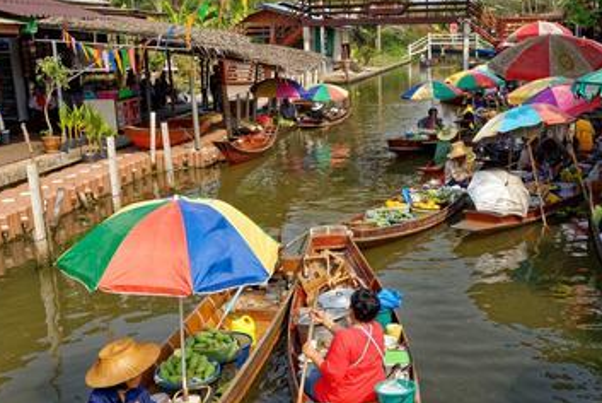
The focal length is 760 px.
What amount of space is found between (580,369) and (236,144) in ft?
58.8

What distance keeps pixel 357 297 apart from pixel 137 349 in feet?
7.37

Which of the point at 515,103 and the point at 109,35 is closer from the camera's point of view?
the point at 515,103

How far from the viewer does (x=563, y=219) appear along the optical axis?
56.0ft

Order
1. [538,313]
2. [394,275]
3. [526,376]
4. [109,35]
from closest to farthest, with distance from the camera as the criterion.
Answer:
[526,376]
[538,313]
[394,275]
[109,35]

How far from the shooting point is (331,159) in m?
27.6

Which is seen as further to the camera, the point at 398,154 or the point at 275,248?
the point at 398,154

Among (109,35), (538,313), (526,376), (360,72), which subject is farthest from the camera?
(360,72)

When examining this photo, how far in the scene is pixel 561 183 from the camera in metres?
18.0

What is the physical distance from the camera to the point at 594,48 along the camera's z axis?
1934 cm

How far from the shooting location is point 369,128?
3468 cm

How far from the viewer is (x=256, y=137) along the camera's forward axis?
27.6m

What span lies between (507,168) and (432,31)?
206ft

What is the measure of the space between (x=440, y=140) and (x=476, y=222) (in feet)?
28.2

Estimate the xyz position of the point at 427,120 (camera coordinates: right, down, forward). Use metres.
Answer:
(4.60, -2.94, 27.60)

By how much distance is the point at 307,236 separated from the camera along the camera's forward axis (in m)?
14.1

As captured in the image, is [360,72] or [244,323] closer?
[244,323]

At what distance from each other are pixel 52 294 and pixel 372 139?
19.6m

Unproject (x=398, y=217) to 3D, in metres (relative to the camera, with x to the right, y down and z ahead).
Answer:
(2.12, 0.36, 16.48)

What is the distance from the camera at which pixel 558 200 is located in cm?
1709

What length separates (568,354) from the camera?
1065cm

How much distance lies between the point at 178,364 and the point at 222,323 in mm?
1829

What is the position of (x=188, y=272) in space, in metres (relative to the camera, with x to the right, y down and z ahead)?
(-1.01, 0.64, 6.91)
